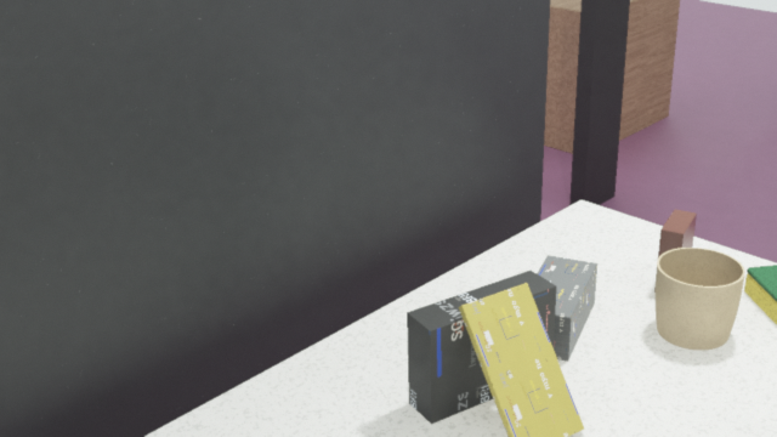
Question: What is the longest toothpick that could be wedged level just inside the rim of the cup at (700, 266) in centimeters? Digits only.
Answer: 8

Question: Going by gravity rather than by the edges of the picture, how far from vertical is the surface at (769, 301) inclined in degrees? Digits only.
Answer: 2

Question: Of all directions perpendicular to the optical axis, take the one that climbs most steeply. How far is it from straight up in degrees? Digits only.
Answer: 26

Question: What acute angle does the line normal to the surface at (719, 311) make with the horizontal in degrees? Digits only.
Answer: 3

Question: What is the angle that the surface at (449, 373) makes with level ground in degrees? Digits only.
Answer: 90

